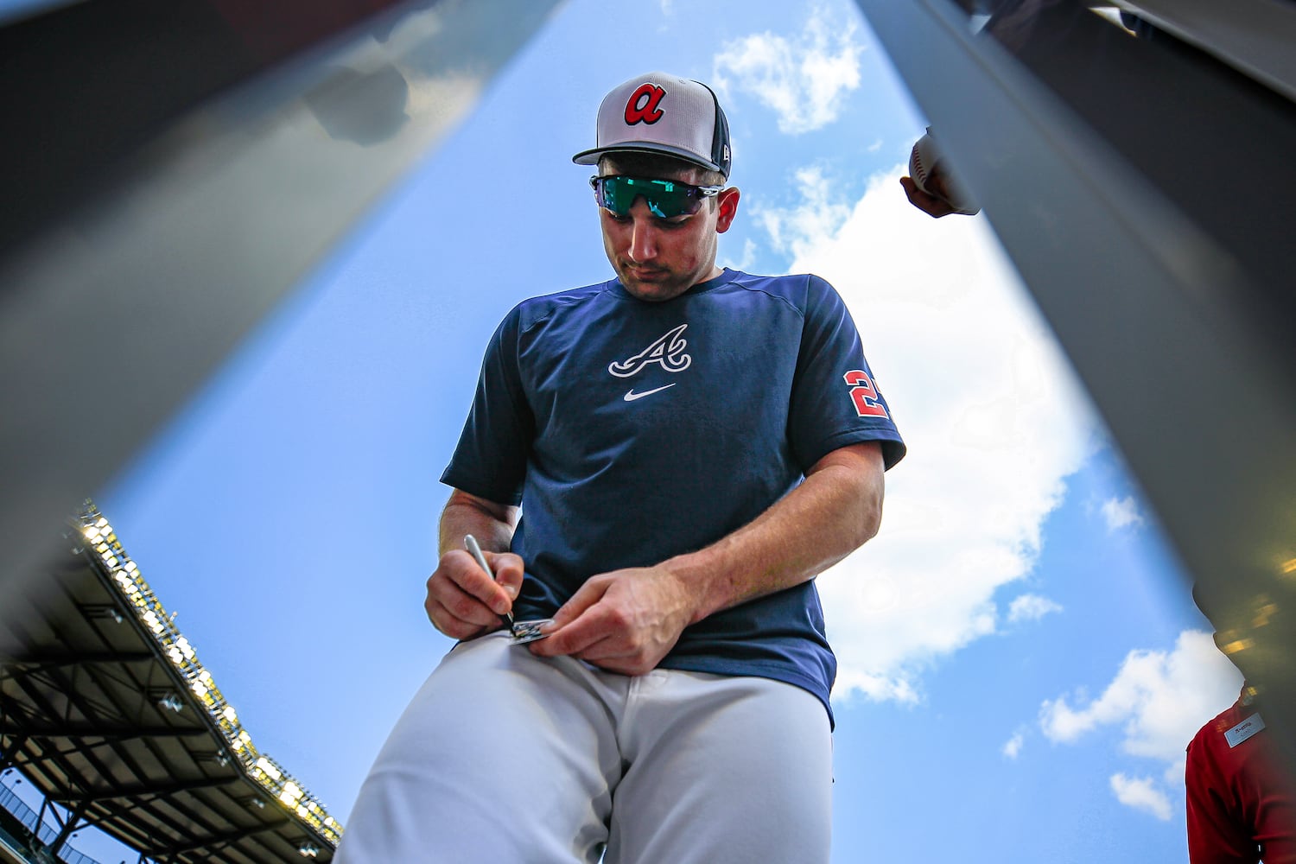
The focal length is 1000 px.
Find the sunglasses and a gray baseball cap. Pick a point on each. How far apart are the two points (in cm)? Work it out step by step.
Sunglasses: at (651, 194), depth ≈ 124.8 cm
Gray baseball cap: at (663, 122), depth ≈ 125.7 cm
Offset across the image ≈ 9.4 cm
Depth offset = 125.7 - 124.8 = 0.9 cm
Straight-line distance = √(offset across the image² + depth offset²) = √(9.4² + 0.9²) = 9.4 cm
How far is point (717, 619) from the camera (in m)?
1.043
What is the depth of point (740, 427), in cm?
112.0
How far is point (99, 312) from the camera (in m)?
0.442
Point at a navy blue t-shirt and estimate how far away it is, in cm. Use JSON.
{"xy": [670, 444], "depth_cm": 110.3}
